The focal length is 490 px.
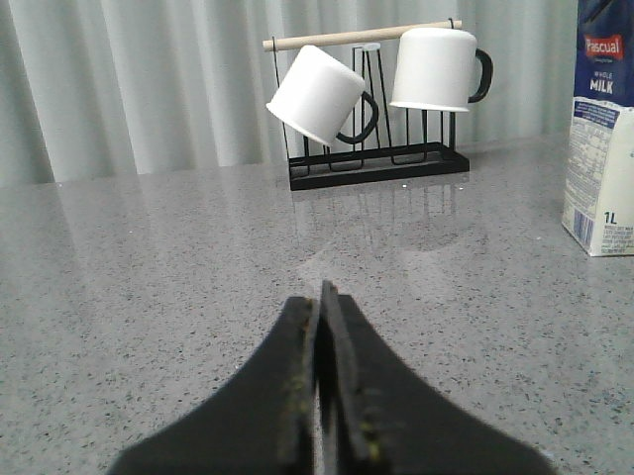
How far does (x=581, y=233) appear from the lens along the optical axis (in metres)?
0.386

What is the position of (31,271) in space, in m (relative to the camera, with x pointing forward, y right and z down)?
(0.444, -0.258, 0.049)

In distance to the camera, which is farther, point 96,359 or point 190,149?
point 190,149

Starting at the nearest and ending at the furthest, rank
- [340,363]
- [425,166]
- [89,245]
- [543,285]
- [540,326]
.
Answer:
1. [340,363]
2. [540,326]
3. [543,285]
4. [89,245]
5. [425,166]

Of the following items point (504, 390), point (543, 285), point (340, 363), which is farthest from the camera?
point (543, 285)

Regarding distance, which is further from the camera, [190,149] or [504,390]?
[190,149]

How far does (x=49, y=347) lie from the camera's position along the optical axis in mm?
319

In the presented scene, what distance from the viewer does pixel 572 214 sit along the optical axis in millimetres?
401

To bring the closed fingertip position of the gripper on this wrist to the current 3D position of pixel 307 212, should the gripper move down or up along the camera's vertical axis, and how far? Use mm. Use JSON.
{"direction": "up", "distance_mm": 39}

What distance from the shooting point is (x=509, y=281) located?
0.346 m

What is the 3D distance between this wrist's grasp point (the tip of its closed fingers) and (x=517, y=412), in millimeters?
158

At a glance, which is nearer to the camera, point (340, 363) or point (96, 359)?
point (340, 363)

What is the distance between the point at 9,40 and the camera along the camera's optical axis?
72.1cm

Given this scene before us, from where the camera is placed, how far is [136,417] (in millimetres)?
250

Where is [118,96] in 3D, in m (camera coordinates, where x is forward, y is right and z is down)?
(0.750, -0.304, -0.185)

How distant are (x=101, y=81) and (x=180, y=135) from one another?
13.7cm

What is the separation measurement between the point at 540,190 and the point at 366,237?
0.220 meters

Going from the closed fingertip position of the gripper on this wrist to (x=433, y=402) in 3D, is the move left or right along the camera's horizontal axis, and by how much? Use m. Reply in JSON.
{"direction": "right", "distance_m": 0.017}

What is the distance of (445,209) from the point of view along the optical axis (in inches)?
19.66

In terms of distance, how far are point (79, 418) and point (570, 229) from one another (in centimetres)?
37.7

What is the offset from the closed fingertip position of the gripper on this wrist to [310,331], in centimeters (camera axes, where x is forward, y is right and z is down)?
(-2.3, -0.1, -1.1)

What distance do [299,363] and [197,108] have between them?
0.736 metres

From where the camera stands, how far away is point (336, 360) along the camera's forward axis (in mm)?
87

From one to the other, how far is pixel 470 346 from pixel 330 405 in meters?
0.202

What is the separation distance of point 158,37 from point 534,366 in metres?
0.680

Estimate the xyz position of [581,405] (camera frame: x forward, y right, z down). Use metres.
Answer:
(0.230, 0.123, 0.088)

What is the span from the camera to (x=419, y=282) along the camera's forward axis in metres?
0.356
